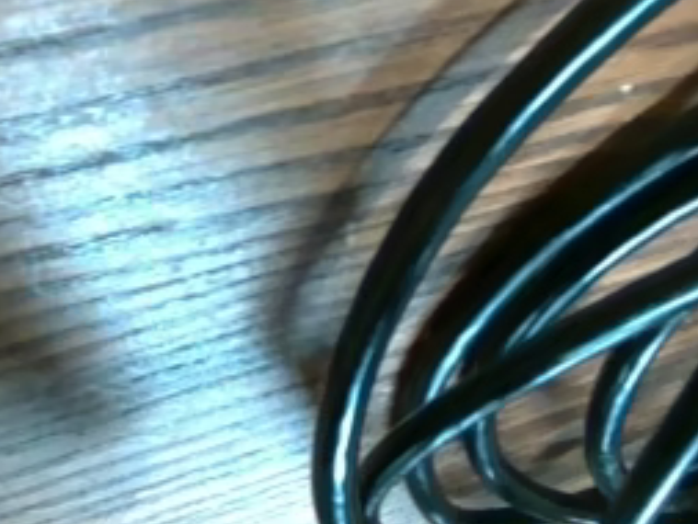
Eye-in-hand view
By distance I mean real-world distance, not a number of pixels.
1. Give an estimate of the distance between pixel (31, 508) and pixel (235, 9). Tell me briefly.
Estimated: 6.5 cm.
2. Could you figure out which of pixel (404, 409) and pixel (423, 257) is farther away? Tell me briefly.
Looks like pixel (404, 409).
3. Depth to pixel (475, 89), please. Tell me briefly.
Estimated at 8.0 cm.
